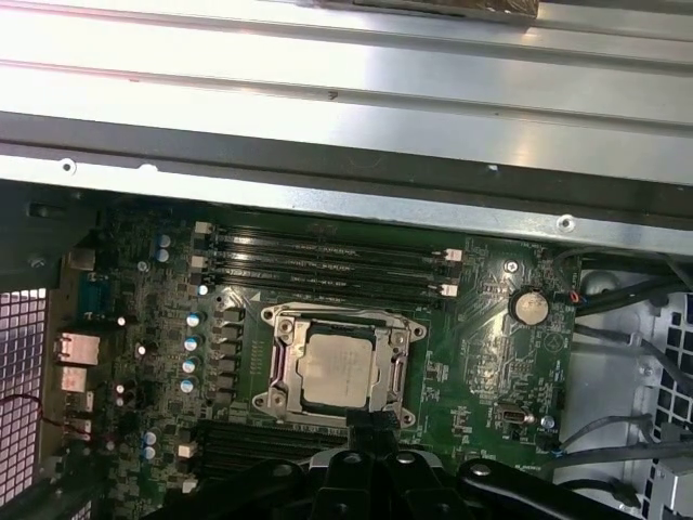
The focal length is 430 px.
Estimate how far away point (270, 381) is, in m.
0.27
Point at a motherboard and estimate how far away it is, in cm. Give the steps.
Pixel: (242, 327)
Opposite edges: (63, 351), (562, 403)
Size in pixels = √((562 - 63)² + (403 - 351)²) = 502 px
Real size ≈ 30.3 cm
Distance from the camera = focal length · real size / size in pixels = 430 · 30.3 / 502 = 26.0 cm
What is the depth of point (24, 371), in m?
0.23
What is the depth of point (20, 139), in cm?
11.9
